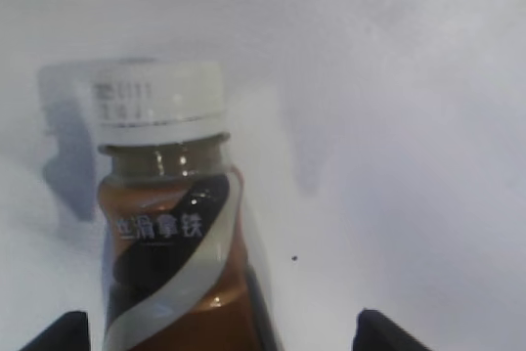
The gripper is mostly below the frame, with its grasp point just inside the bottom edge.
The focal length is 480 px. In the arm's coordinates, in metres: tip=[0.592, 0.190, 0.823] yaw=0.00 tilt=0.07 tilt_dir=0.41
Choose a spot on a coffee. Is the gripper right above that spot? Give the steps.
Coffee: pixel (185, 324)
Going straight down, the gripper lands at: (222, 345)
Offset right in the picture ~ -0.009 m
Offset up in the picture ~ 0.007 m
Picture right, in the arm's axes = (cos(yaw), sin(yaw)) = (cos(0.00), sin(0.00)) = (1.000, 0.000)
Picture up, in the arm's axes = (-sin(yaw), cos(yaw)) = (0.000, 1.000)
Move = offset right * picture right + offset up * picture up = -0.009 * (1.000, 0.000) + 0.007 * (0.000, 1.000) = (-0.009, 0.007) m
Goal = tip + move = (0.592, 0.190) + (-0.009, 0.007) = (0.583, 0.197) m
Distance to move = sqrt((-0.009)**2 + 0.007**2) = 0.011 m
Lined up (within 0.02 m)? 0.011 < 0.02, so yes
